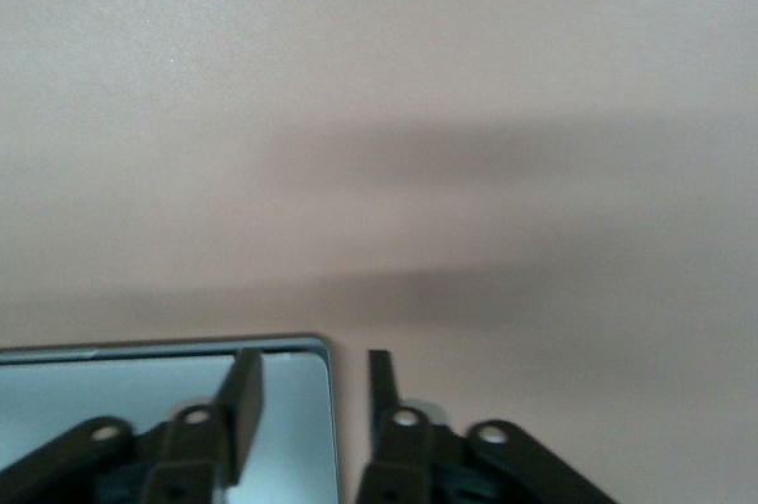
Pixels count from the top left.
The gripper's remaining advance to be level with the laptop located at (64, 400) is 10.4 cm.
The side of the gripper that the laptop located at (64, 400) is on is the left.
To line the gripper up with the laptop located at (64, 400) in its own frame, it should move 14.6 cm left and 6.5 cm down.
